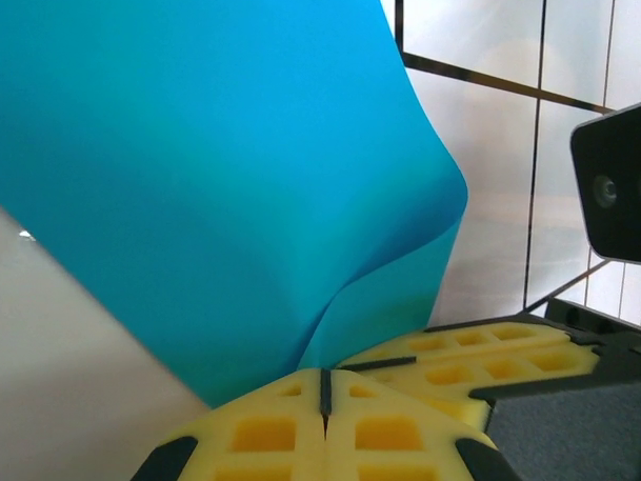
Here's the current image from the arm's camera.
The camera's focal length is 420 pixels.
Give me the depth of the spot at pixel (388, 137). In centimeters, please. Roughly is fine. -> about 11 cm
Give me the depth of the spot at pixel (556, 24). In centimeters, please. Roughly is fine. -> about 18 cm
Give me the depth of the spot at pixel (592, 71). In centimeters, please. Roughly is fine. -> about 22 cm
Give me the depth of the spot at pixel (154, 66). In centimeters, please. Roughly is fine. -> about 7 cm
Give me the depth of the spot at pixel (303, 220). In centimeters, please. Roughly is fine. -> about 10 cm
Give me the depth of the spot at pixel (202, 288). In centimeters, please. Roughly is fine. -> about 8 cm
